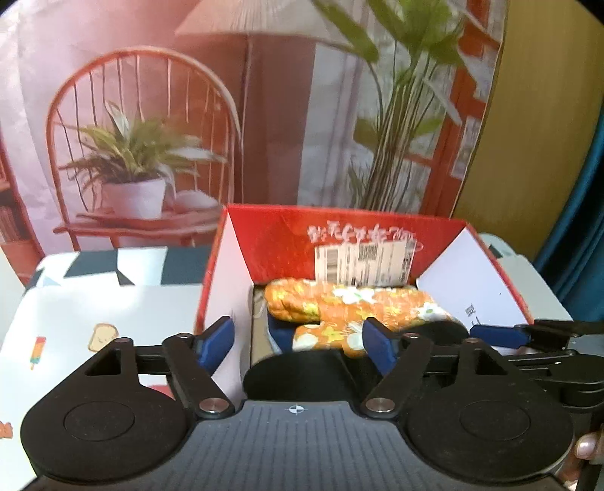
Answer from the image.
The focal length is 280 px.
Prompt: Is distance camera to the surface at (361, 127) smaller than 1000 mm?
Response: yes

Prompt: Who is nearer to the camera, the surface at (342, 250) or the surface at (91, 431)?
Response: surface at (91, 431)

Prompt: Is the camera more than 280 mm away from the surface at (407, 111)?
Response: yes

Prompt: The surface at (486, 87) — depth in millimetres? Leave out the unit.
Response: 410

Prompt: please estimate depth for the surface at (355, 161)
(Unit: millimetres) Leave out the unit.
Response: 510

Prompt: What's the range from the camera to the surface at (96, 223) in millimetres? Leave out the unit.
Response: 488

